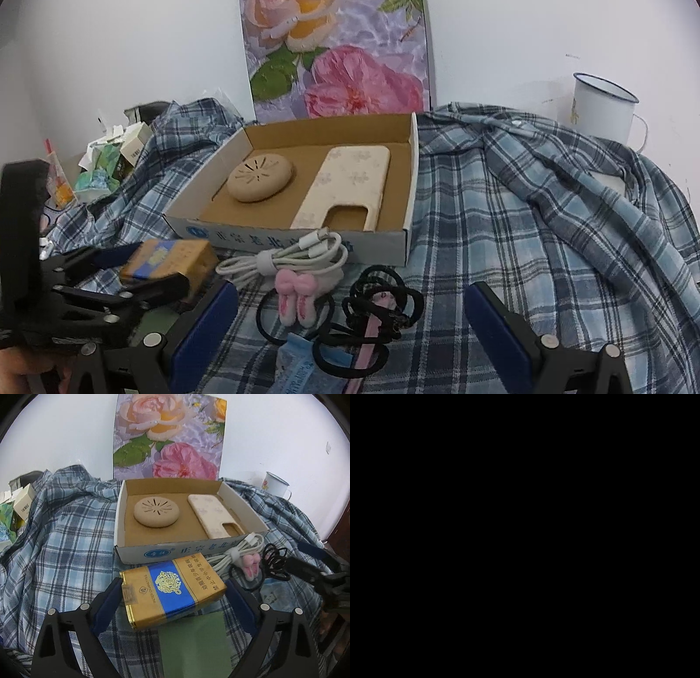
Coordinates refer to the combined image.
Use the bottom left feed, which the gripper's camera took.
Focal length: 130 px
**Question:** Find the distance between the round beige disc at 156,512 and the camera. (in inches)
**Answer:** 8.5 inches.

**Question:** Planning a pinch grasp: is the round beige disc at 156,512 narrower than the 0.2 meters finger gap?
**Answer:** Yes

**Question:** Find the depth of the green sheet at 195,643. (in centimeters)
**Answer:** Maybe 9.9 centimeters.

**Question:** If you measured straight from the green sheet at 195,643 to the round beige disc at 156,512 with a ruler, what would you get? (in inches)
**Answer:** I get 7.5 inches.

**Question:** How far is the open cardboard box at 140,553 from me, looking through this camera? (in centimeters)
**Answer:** The open cardboard box at 140,553 sits about 14.7 centimeters away.

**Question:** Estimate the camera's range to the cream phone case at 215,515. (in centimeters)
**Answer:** Roughly 23.8 centimeters from the viewpoint.

